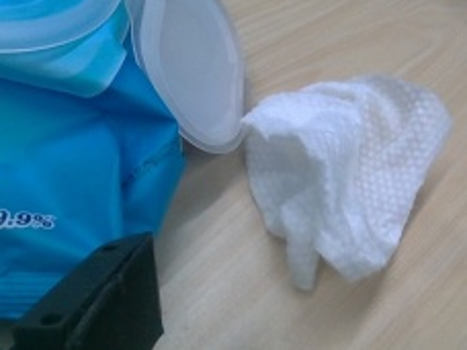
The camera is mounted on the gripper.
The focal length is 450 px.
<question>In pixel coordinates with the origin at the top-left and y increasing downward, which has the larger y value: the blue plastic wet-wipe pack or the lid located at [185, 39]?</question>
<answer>The blue plastic wet-wipe pack</answer>
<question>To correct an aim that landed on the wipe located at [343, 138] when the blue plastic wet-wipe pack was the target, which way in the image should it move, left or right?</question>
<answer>Left</answer>
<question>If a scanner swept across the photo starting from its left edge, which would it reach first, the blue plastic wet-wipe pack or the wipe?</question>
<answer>The blue plastic wet-wipe pack</answer>
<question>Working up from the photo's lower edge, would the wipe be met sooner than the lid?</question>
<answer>Yes</answer>
